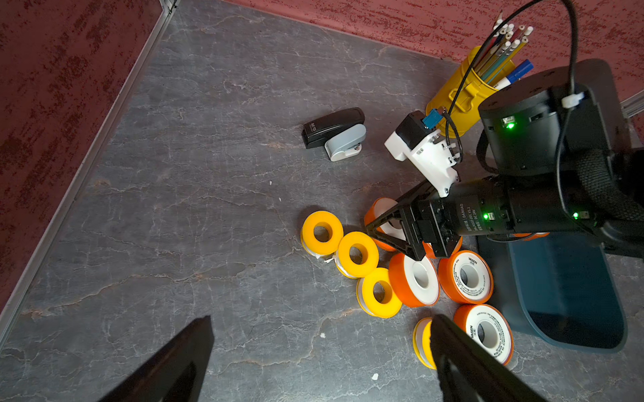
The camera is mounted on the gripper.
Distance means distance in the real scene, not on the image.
From the spot at pixel 503,377 to the spot at pixel 210,85 it is 18 inches.
In this image, the depth of the yellow pen bucket @ 443,96 is roughly 16 inches.
The yellow pen bucket @ 443,96 and the dark teal storage box @ 571,295 sit about 14 inches from each other.
Weighing the spot at pixel 255,337 against the spot at pixel 209,21 for camera distance, the nearer is the spot at pixel 255,337.
When the spot at pixel 503,377 and the spot at pixel 210,85 are compared by camera distance, the farther is the spot at pixel 210,85.
From where the picture was taken, the dark teal storage box @ 571,295 is about 14 inches away.
The estimated depth of the spot at pixel 152,157 from the camera is 13 inches.
